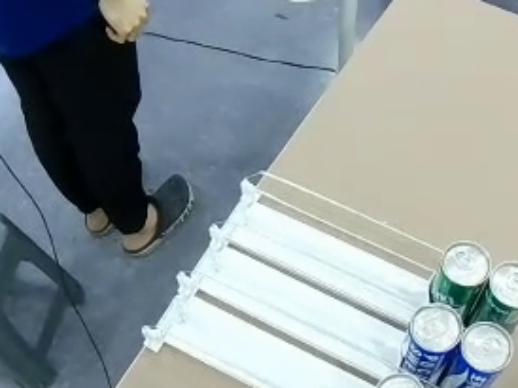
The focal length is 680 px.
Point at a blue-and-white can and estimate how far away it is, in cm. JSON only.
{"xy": [479, 360], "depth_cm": 62.8}
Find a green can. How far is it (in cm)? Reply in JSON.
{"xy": [458, 282], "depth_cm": 66.5}
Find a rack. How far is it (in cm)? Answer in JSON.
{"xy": [299, 303], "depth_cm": 80.7}
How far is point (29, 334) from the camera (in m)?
1.741
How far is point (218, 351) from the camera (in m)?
0.784
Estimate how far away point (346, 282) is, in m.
0.816
